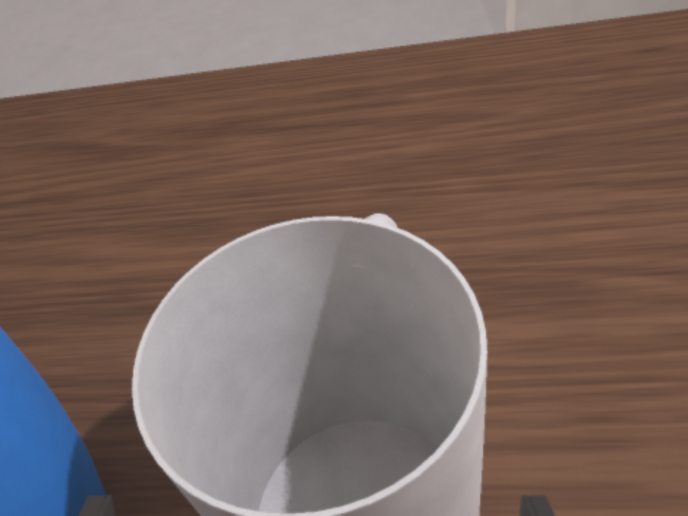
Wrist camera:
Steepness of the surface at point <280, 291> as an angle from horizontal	89 deg
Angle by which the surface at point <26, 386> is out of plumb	1 deg
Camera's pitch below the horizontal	47 deg
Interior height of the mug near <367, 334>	11.9 cm
